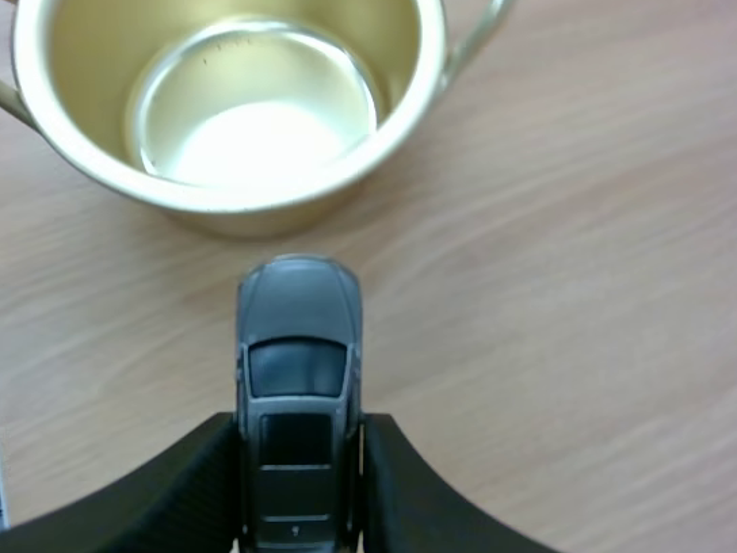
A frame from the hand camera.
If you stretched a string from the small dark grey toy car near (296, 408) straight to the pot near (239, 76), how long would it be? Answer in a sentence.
The pot near (239, 76) lies at a distance from the small dark grey toy car near (296, 408) of about 21.8 cm.
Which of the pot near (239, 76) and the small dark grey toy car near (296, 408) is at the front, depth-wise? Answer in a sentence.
Of the pot near (239, 76) and the small dark grey toy car near (296, 408), the lower depth value goes to the small dark grey toy car.
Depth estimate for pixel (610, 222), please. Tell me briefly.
Pixel (610, 222) lies at roughly 26.4 cm from the camera.
